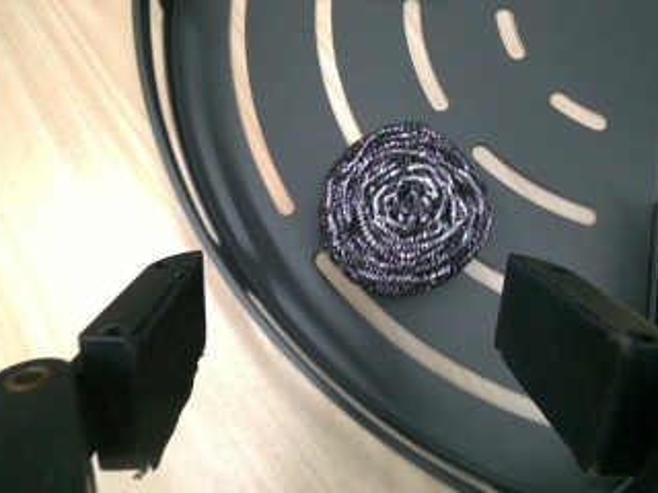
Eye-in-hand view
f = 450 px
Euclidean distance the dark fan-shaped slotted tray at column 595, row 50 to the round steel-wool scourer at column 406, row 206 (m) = 0.125
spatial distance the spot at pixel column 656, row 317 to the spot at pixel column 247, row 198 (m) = 0.169
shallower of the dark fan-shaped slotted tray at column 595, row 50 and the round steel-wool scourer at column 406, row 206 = round steel-wool scourer
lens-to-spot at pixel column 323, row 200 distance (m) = 0.161
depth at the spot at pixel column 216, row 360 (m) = 0.185
